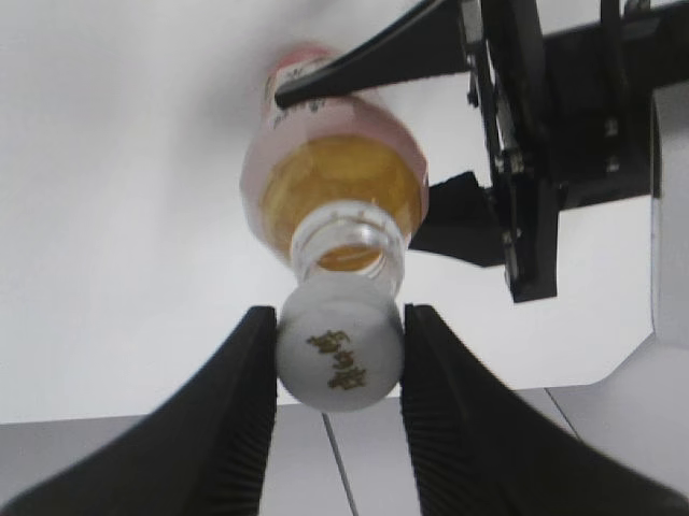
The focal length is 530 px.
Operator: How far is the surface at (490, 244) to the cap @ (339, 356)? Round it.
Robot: About 5 in.
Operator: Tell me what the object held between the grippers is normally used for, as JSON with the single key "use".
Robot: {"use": "holding and dispensing liquid"}
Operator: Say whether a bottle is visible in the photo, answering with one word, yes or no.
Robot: Yes
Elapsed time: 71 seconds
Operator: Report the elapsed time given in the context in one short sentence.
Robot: The elapsed time is 71 seconds.
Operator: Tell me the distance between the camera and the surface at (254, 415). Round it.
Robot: About 4 in.
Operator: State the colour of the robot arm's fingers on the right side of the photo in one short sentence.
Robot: The robot arm's fingers are black.
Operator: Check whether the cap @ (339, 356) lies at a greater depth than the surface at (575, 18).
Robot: No.
